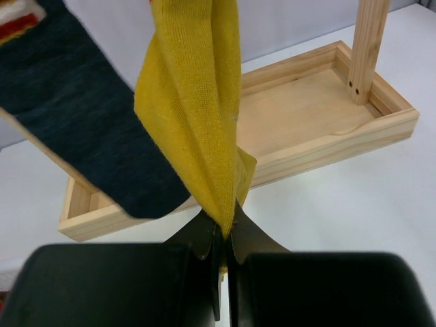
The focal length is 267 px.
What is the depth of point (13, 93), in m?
0.163
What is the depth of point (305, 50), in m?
0.625
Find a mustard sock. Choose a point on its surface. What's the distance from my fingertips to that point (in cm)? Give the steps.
Where the fingertips would meet: at (223, 198), depth ≈ 14.9 cm
Mustard sock: at (198, 102), depth ≈ 9.7 cm
Forward = object depth - fingertip depth = 9.7 - 14.9 = -5.2 cm
Right of the fingertips ≈ -0.9 cm
Down from the fingertips ≈ -4.2 cm
Total distance = √(forward² + right² + down²) = √((-5.2)² + (-0.9)² + (-4.2)²) = 6.7 cm
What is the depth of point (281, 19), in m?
0.622
